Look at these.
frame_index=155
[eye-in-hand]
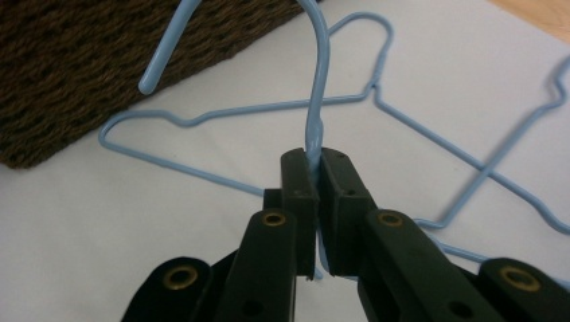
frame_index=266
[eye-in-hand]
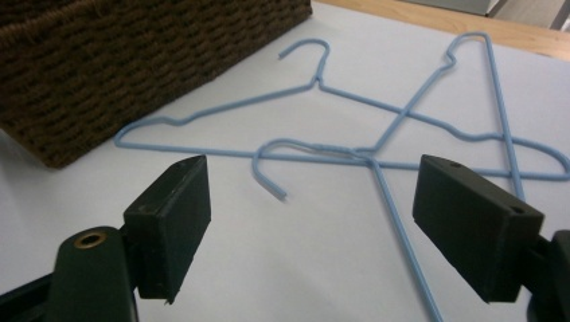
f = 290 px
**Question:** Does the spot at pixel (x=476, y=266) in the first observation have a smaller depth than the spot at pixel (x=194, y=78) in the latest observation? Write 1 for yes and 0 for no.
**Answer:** 1

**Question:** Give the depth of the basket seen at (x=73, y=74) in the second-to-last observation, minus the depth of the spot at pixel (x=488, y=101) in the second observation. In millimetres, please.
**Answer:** -70 mm.

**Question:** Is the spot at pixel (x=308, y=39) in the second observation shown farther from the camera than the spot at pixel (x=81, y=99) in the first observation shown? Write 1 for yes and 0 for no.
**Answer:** 1

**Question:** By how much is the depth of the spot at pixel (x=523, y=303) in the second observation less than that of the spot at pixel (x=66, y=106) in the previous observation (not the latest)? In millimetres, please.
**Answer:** 43 mm.

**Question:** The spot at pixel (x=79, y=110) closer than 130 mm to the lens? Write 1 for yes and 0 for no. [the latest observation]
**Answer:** 0

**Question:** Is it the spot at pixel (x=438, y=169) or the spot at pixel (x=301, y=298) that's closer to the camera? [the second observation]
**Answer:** The spot at pixel (x=438, y=169).

